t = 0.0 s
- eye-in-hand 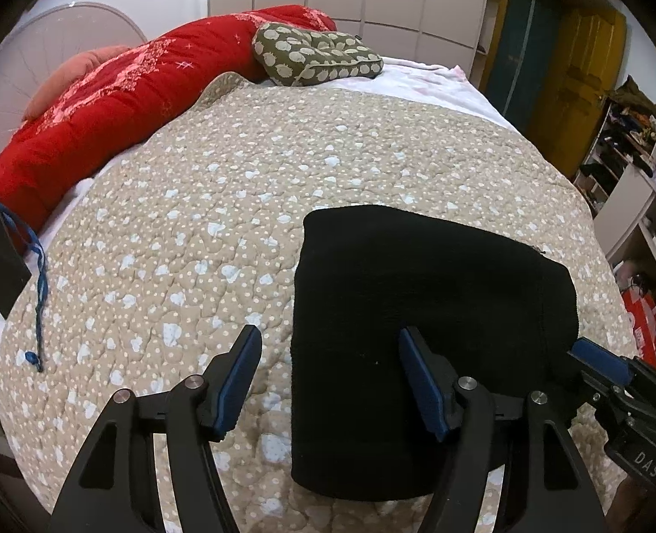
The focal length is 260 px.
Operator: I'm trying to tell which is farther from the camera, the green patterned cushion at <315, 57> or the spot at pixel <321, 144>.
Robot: the green patterned cushion at <315, 57>
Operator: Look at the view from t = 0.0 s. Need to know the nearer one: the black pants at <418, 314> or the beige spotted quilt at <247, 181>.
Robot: the black pants
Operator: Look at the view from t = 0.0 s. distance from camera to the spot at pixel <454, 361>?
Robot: ~107 mm
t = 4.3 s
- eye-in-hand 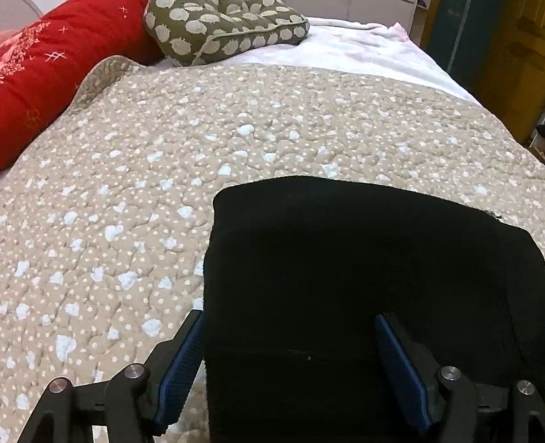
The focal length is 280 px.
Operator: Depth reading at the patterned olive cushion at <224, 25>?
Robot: ~434 mm
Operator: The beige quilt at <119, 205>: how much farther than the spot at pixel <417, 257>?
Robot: ~88 mm
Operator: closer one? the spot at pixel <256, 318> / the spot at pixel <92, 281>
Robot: the spot at pixel <256, 318>
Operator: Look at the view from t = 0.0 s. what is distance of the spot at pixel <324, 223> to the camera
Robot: ~159 mm
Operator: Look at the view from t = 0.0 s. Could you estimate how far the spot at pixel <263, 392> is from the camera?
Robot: ~136 mm
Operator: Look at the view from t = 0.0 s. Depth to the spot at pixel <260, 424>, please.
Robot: ~124 mm
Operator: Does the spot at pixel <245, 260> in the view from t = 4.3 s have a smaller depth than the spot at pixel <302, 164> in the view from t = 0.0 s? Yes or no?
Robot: yes
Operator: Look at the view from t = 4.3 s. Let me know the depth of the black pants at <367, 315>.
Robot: ~103 mm
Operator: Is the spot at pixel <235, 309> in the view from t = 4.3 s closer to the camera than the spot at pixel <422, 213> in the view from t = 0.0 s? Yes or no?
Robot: yes
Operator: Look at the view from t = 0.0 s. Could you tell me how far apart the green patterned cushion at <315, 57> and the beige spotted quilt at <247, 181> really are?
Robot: ~457 mm
